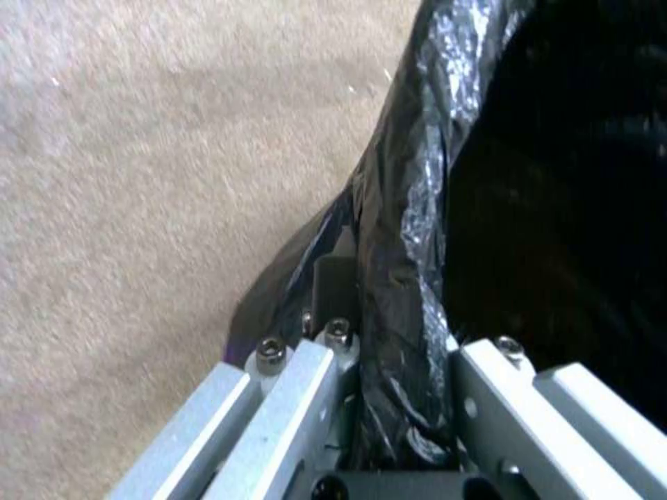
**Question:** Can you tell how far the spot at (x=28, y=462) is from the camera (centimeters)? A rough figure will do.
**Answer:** 23 centimeters

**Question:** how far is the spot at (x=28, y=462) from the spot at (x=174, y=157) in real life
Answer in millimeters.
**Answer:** 198 millimeters

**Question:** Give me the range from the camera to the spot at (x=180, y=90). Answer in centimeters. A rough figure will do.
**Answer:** 32 centimeters

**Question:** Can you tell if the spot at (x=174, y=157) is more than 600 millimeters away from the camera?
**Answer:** No

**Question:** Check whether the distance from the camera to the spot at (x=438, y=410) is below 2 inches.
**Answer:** No

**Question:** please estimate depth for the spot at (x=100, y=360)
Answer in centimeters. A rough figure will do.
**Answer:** 26 centimeters

